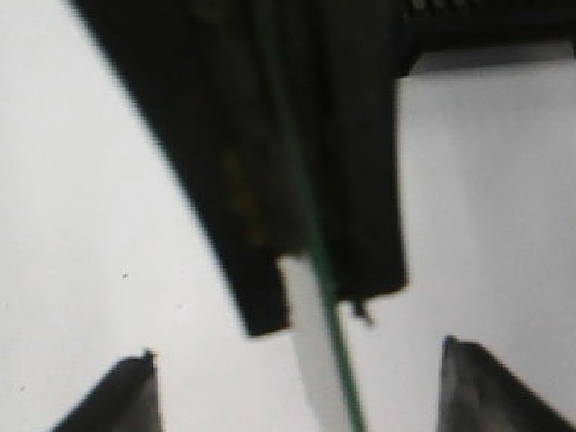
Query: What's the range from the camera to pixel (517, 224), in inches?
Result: It's 13.1 inches away.
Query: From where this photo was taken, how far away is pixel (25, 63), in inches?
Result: 13.4 inches, roughly.
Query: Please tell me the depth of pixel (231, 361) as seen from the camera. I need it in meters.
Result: Somewhere near 0.295 meters.
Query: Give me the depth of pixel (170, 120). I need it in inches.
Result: It's about 2.6 inches away.
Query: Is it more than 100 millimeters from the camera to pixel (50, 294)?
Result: yep
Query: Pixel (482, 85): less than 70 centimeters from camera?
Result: yep
